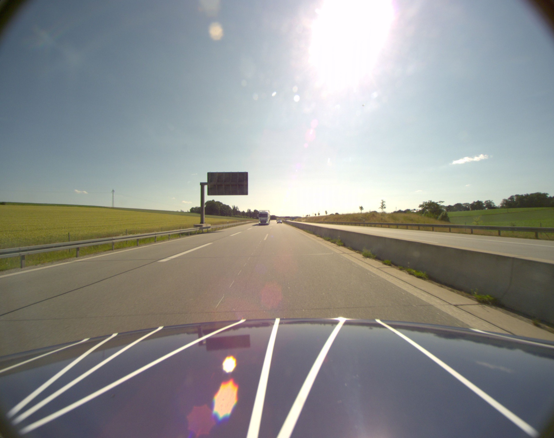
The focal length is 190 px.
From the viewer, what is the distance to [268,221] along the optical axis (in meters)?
50.0

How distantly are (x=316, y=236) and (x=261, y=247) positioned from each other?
705 cm

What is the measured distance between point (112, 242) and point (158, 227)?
34623 mm

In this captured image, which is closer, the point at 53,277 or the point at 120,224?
the point at 53,277

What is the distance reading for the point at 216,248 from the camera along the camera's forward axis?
1147 cm

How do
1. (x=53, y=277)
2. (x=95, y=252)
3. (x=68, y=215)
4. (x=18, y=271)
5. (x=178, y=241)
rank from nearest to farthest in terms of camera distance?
(x=53, y=277), (x=18, y=271), (x=95, y=252), (x=178, y=241), (x=68, y=215)

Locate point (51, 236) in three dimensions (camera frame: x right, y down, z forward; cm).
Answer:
(-2681, 183, 2299)

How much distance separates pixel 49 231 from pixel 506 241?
159ft

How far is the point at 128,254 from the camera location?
10.4 meters

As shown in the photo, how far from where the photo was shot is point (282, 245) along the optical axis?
477 inches

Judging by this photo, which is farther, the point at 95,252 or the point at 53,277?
the point at 95,252

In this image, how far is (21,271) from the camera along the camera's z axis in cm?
797

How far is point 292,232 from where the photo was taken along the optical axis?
22791mm

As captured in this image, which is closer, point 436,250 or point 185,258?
point 185,258

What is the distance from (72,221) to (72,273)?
57330mm

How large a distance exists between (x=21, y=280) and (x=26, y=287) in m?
1.42

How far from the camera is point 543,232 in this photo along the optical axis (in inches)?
468

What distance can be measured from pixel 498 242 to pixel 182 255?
18569 mm

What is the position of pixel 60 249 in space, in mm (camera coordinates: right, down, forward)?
(-9501, 1231, 8478)

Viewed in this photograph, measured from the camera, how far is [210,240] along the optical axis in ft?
54.8

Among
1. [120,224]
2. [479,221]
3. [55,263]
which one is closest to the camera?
[55,263]

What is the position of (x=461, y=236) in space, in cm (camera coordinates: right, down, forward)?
(1454, 122, 1539)

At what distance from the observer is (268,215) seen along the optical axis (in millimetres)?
51844
